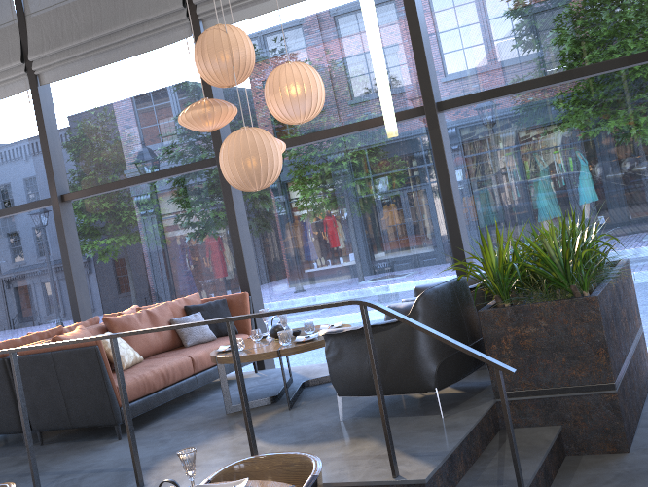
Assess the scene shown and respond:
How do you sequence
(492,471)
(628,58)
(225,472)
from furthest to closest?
(628,58) > (492,471) > (225,472)

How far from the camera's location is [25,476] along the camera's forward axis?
5.52 meters

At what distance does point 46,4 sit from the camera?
8.69 m

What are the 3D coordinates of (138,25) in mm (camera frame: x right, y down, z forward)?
(-1799, -2111, 8233)

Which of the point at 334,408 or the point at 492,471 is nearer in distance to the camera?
the point at 492,471

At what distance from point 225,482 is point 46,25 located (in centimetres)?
640

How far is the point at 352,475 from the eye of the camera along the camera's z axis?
4.27m

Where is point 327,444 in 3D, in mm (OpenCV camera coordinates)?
(17, 1137, 4949)

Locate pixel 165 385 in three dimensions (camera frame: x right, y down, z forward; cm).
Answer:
(-121, 108, 662)

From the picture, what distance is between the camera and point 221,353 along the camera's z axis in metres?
6.45

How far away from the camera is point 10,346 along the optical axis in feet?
22.0

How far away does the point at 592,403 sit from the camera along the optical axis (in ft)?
16.6

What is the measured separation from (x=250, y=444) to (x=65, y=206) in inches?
208

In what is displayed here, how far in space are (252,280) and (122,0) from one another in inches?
119

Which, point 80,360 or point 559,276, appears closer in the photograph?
point 559,276

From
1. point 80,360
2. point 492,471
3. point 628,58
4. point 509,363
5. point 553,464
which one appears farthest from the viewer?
point 628,58

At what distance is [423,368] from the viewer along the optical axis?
507 centimetres

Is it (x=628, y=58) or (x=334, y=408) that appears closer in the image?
(x=334, y=408)

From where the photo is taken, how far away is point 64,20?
860 centimetres

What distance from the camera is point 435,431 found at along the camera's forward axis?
480 cm

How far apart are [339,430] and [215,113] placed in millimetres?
2597

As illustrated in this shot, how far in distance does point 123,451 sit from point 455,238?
10.3 ft

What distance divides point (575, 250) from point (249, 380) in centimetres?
339
